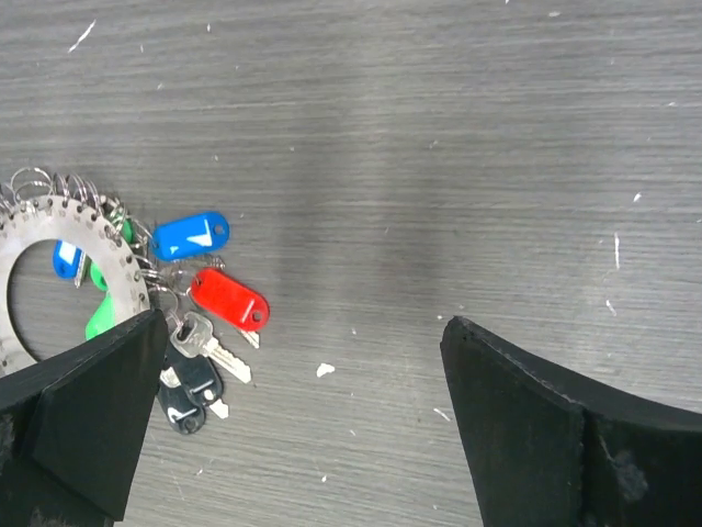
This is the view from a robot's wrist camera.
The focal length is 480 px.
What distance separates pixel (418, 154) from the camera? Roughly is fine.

Pixel (418, 154) sits 0.24 m from the camera.

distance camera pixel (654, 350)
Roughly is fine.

Along the camera's viewing axis, pixel (654, 350) is 0.23 m out.

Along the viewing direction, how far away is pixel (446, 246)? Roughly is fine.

Looking through the camera, pixel (446, 246) is about 0.24 m away.

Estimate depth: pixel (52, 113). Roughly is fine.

In camera coordinates, pixel (52, 113) has a depth of 0.28 m.

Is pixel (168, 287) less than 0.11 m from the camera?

no

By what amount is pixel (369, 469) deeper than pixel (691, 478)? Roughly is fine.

The range offset of pixel (369, 469) beyond pixel (691, 478) is 0.20 m.

